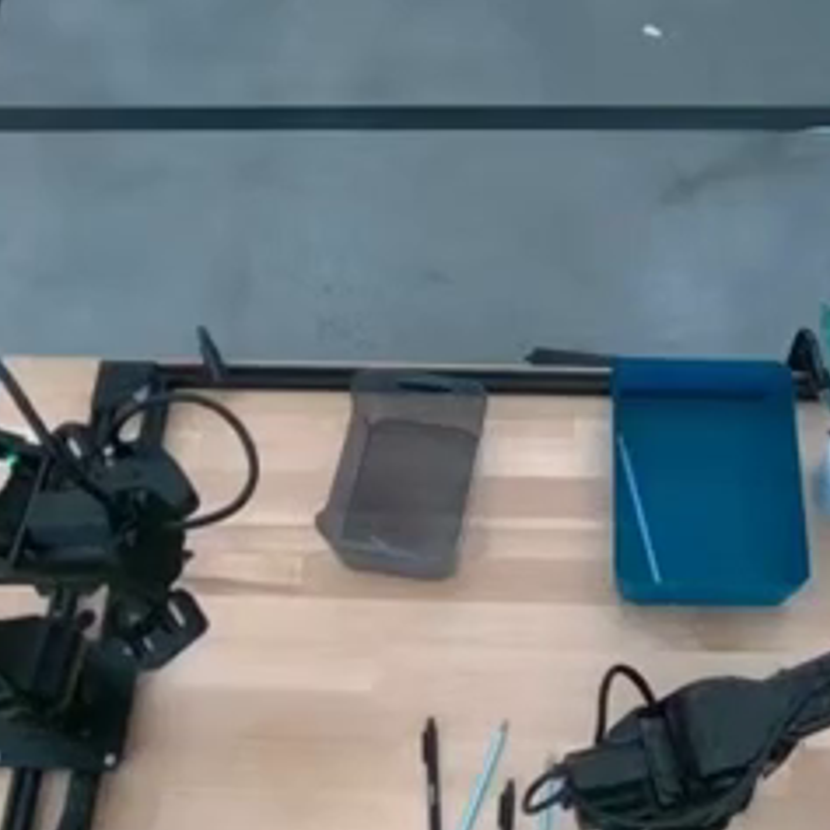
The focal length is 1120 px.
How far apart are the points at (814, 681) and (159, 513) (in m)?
0.425
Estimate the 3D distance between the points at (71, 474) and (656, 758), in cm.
45.7
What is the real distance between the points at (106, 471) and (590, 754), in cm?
39.3
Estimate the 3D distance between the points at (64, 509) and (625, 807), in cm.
43.6
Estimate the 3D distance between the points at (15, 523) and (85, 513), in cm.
4.4
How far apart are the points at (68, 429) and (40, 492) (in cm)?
14.5
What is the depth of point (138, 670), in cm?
75.1
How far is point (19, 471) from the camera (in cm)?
64.0
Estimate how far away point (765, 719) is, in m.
0.743
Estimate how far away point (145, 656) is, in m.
0.749
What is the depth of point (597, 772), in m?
0.809
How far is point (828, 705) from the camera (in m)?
0.721
